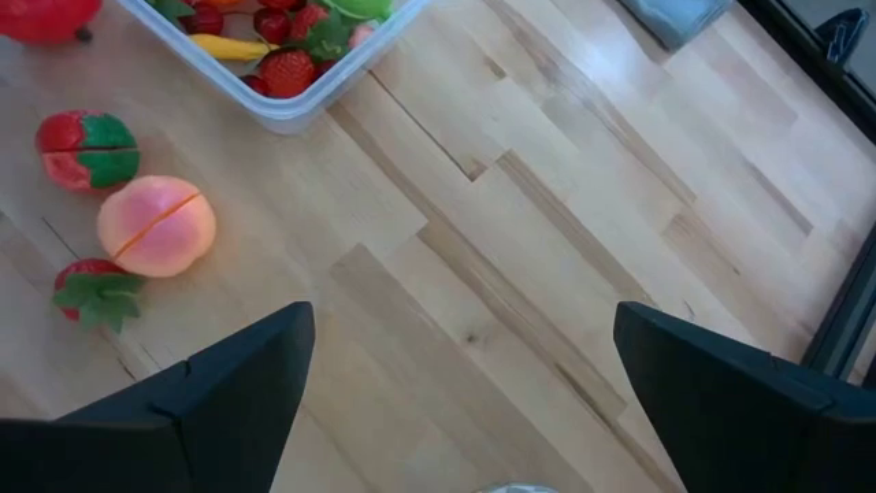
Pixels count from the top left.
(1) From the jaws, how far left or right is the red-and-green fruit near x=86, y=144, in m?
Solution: left by 0.187
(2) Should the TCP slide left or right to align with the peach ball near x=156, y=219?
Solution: left
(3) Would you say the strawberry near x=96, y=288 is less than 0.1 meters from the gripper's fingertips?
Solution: nope
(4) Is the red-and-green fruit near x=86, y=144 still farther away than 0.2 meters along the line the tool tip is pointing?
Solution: nope
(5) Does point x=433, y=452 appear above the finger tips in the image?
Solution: nope
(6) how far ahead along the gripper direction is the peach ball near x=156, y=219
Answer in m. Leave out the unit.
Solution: 0.111
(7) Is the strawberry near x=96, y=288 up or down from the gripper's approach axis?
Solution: down
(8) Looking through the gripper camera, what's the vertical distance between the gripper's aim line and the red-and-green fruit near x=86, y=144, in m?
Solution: up by 0.025
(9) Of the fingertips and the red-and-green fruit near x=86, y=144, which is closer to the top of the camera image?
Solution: the red-and-green fruit near x=86, y=144
